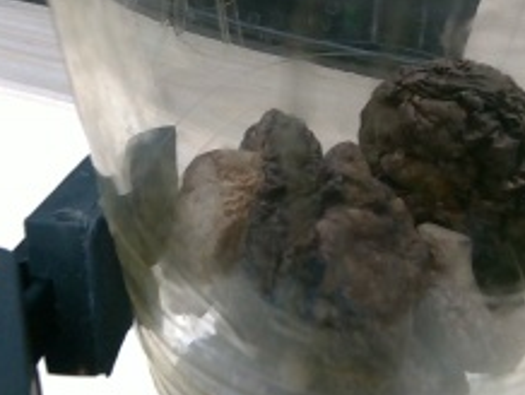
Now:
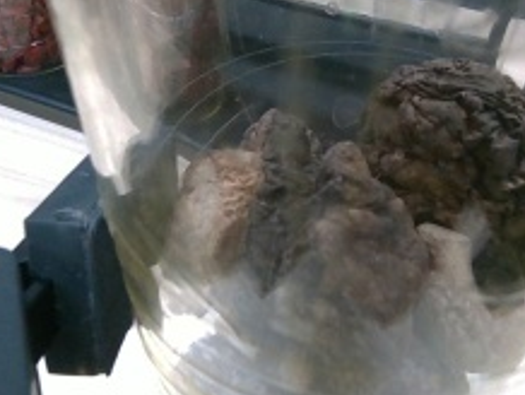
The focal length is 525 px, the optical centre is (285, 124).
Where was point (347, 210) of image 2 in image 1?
moved
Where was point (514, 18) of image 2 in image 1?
out of view
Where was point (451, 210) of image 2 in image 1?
on the gripper
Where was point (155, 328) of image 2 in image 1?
on the gripper
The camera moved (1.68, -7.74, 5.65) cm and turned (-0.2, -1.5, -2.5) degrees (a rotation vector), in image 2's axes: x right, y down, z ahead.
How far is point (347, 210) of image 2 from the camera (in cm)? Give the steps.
Match in image 1: it moved, so can't triangulate
Estimated depth ≈ 5.0 cm
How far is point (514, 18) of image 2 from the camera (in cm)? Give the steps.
Match in image 1: out of view, so can't triangulate
Estimated depth ≈ 4.1 cm
